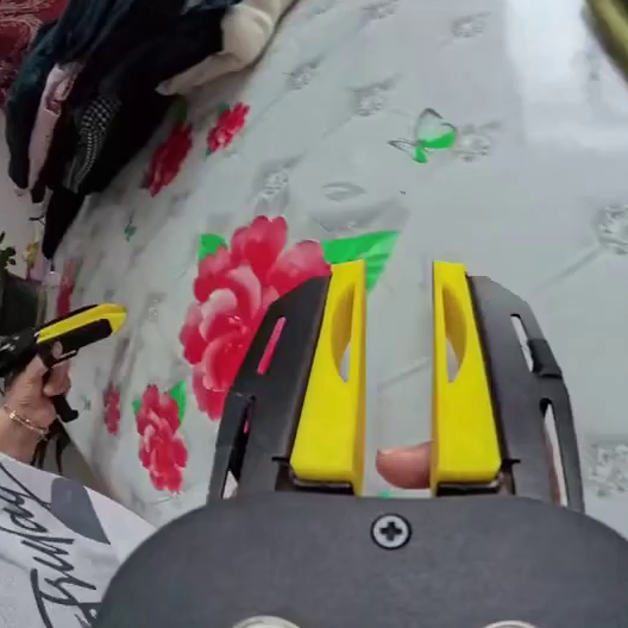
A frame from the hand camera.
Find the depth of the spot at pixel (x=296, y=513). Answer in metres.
0.052 metres
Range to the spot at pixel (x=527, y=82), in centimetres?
15.9 centimetres
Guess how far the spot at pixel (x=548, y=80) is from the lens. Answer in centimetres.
15.0 centimetres
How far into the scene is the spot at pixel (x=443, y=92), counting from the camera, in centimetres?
20.0 centimetres
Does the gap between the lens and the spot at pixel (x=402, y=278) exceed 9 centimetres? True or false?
true
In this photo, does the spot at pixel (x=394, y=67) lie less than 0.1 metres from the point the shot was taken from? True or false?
false
